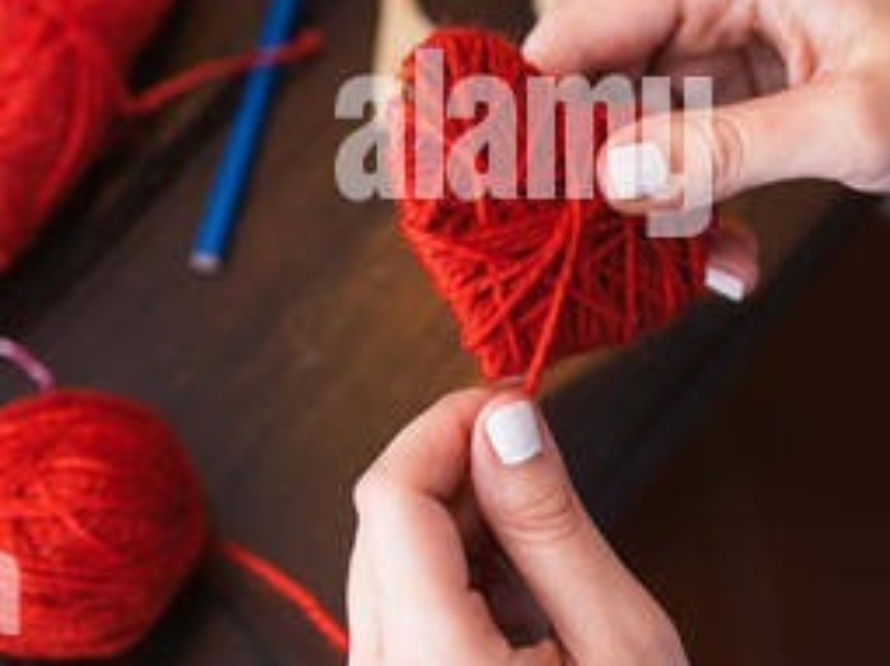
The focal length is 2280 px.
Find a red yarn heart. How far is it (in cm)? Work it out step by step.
Location: (521, 238)
Edges: (406, 61), (616, 343)
Size in pixels = sqrt((616 - 406)^2 + (343 - 61)^2) = 352 px
Real size ≈ 8.7 cm
Depth = focal length * real size / size in pixels = 2280 * 8.7 / 352 = 56.4 cm
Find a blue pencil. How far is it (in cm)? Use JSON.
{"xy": [277, 22], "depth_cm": 67.4}
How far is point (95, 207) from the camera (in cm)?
65.8
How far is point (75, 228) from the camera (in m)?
0.655
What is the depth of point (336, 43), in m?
0.676
